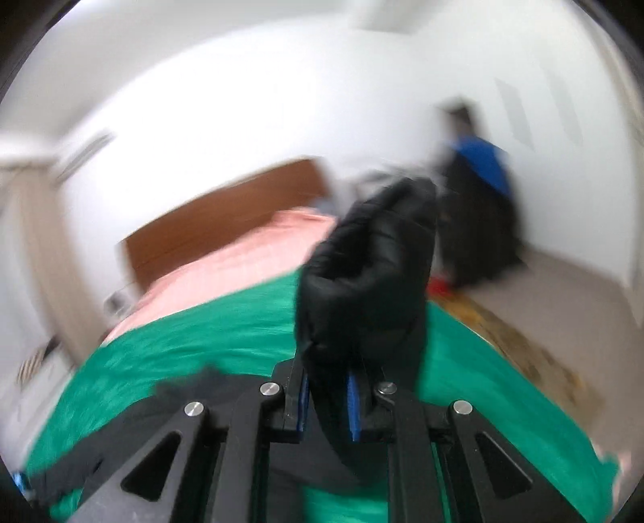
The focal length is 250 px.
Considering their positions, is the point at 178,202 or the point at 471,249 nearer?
the point at 471,249

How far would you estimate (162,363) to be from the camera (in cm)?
66.0

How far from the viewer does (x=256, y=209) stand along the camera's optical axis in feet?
5.779

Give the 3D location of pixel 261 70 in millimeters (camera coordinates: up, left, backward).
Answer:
(1729, 528, -1472)

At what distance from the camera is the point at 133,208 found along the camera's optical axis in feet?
5.262

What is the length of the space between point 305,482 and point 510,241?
1980 mm

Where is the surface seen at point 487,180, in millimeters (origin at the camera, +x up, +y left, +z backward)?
(632, -1071, -1269)

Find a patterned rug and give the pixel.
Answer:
(523, 346)

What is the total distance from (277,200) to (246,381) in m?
1.556

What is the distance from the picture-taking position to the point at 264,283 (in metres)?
1.048

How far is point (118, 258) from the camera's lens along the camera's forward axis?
66.18 inches

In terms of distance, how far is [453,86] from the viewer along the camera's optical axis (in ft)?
5.004

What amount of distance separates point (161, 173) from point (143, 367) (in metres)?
1.658

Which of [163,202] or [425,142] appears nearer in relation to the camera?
[163,202]

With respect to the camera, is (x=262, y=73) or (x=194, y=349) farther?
(x=262, y=73)

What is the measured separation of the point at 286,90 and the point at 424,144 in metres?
1.349

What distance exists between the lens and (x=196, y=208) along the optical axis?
1691 mm

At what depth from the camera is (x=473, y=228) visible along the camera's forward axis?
137.4cm

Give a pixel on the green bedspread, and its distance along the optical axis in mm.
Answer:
(209, 346), 684 mm
